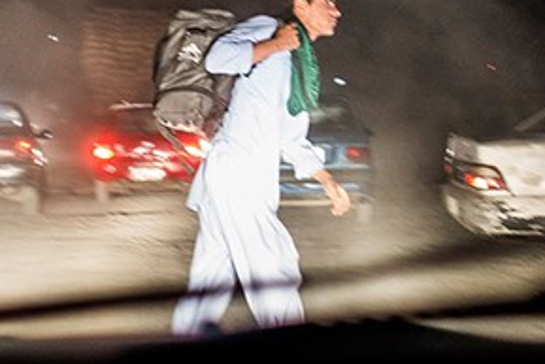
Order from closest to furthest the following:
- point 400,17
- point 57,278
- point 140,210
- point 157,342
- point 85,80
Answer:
point 157,342 < point 57,278 < point 140,210 < point 85,80 < point 400,17

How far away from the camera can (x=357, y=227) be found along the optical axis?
11.0 metres

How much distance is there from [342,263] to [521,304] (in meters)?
2.22

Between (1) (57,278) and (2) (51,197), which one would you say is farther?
(2) (51,197)

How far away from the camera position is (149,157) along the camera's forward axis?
11652 millimetres

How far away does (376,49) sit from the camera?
2589 cm

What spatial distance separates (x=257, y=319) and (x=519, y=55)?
23776mm

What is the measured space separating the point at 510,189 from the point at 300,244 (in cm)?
265

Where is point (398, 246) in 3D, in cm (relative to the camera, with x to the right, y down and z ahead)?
(114, 58, 976)

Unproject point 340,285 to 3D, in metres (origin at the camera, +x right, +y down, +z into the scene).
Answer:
(0.48, 0.73, 7.59)

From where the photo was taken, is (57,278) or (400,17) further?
(400,17)

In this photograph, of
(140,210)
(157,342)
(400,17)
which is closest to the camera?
(157,342)

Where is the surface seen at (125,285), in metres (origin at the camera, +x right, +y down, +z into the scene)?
(-1.03, 0.72, 7.54)

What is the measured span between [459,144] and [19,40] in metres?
20.2

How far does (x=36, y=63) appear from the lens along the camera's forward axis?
90.6 feet

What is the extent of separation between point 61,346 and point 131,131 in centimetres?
626

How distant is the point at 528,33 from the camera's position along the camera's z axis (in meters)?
28.4

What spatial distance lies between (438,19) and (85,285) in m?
18.6

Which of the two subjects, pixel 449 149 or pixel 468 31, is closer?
pixel 449 149

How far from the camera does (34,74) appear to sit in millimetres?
27872

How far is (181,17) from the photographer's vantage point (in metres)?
4.80

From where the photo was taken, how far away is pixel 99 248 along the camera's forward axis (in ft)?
30.9

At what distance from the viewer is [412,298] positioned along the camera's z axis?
275 inches
